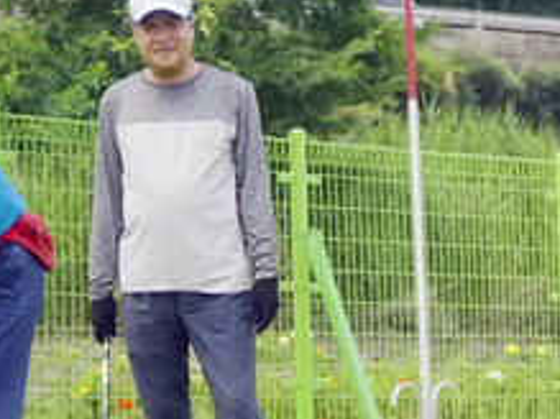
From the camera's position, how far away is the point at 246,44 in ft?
70.9

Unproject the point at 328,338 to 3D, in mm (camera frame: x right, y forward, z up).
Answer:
(250, 10403, -666)

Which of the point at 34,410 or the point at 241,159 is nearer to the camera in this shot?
the point at 241,159

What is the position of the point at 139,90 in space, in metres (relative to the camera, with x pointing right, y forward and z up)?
(-0.50, 7.21, 0.43)

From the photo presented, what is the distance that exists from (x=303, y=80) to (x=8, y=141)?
12.4 meters

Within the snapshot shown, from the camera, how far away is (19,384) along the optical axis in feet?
20.1

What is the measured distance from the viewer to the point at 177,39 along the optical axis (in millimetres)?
7018

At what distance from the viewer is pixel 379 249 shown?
414 inches

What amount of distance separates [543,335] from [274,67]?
35.2ft

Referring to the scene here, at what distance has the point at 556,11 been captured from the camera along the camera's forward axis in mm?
48021

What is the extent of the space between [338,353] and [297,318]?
29cm

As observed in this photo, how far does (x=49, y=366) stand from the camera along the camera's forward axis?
9260mm

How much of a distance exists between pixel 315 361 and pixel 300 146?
3.65ft

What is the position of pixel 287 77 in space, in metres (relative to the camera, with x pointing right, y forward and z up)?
(0.08, 21.43, 1.40)

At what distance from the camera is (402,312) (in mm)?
10578

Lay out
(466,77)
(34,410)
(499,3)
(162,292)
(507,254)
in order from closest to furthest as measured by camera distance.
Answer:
(162,292)
(34,410)
(507,254)
(466,77)
(499,3)

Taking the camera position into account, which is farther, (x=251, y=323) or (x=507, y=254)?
(x=507, y=254)

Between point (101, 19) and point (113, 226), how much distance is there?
48.6 ft

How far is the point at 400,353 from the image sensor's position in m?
10.7

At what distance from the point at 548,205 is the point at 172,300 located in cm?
455

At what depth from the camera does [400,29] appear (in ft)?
75.9

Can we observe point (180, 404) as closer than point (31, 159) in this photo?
Yes

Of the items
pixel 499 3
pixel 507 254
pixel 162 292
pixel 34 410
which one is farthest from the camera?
pixel 499 3
